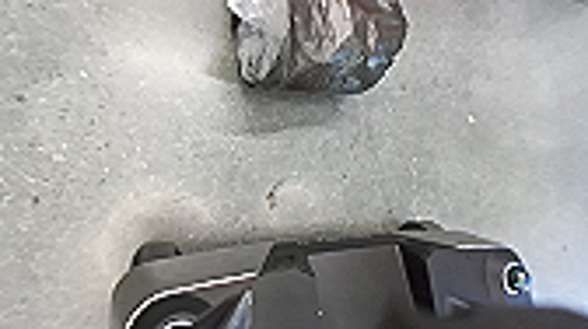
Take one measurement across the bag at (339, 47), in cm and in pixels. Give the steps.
Real span ~ 33.1 cm
Edges: (239, 47), (400, 47)
Span in pixels = 400 - 239 = 161 px
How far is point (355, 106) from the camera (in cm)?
82.5
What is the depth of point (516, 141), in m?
1.075
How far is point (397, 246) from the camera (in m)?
0.552
